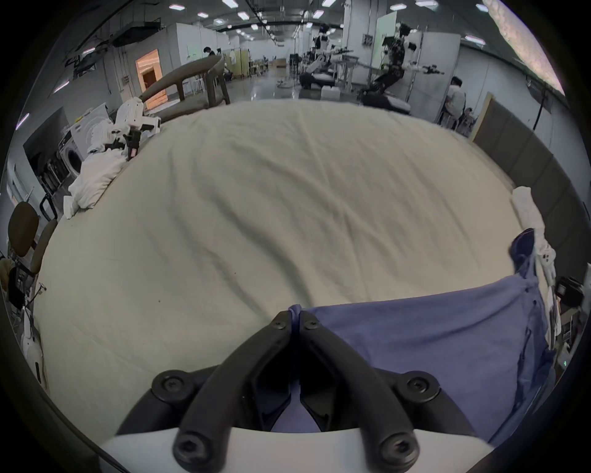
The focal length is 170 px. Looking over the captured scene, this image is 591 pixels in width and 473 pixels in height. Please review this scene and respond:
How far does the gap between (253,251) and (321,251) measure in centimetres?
6.9

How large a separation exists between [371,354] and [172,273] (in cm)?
21.1

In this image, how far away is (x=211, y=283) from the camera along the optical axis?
0.154m

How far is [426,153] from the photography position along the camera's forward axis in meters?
0.338

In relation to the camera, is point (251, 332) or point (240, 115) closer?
point (251, 332)

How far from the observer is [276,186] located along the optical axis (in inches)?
9.00

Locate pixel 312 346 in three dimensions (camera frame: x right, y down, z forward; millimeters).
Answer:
(8, 53, 73)

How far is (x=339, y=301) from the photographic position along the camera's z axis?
149 millimetres

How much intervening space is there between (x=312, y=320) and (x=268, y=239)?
0.357 ft

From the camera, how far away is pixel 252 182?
0.765 ft

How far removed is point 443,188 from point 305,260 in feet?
1.053

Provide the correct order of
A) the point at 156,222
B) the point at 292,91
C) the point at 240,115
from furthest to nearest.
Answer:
1. the point at 292,91
2. the point at 240,115
3. the point at 156,222

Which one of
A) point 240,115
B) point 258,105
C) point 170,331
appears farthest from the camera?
point 258,105

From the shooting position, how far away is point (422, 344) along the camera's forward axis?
0.380 ft

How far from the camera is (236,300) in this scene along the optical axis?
0.479ft

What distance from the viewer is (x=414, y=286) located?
0.155 m

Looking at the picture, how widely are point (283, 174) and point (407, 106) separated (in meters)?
2.633

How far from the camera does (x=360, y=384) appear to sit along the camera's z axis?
45 mm

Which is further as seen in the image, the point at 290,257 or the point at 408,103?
the point at 408,103

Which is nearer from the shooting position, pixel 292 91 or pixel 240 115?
pixel 240 115

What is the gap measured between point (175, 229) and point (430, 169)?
48.2 centimetres

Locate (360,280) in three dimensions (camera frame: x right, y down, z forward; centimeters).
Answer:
(6.3, 4.3, 16.0)

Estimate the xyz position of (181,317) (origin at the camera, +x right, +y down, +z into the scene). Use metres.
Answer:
(-0.110, 0.077, 0.133)
